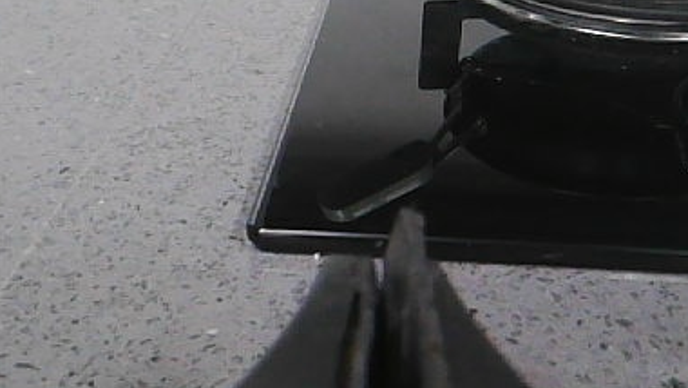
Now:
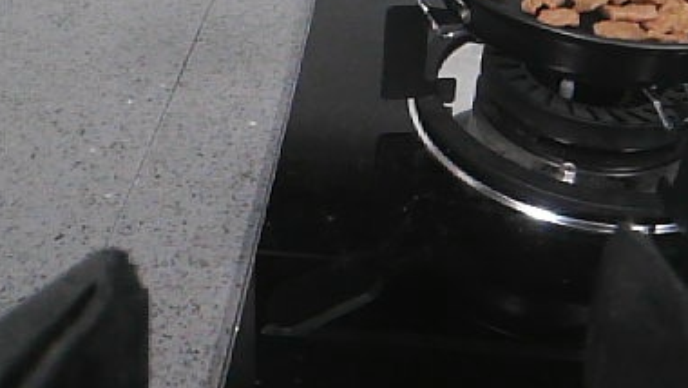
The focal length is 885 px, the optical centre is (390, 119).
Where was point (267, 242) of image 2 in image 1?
[320, 55]
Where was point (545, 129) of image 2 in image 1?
out of view
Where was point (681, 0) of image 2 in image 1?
out of view
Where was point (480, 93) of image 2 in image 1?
out of view
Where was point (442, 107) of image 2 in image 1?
out of view
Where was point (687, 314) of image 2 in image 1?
on the gripper
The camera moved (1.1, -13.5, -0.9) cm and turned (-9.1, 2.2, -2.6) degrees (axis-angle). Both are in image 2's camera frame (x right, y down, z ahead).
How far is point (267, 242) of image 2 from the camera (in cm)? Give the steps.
Same point in image 1: (320, 55)
Lens distortion: small
Corrected for the turn = (320, 55) rotated by (9.1, -2.2, 2.6) degrees = (290, -94)
Shift in y = -94 - 242 = -336 px
Pixels from centre = -94 - 119 = -213 px
Depth = (focal length * move down - pixels from centre * move ahead) / shift = (885 * (-13.5) - (-213) * (-0.9)) / (-336) = (-11947.5 - 191.7) / (-336) = -12139.2 / (-336) = 36.1 cm
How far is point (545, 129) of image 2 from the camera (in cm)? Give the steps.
Same point in image 1: out of view, so can't triangulate
Estimated depth: about 39.6 cm
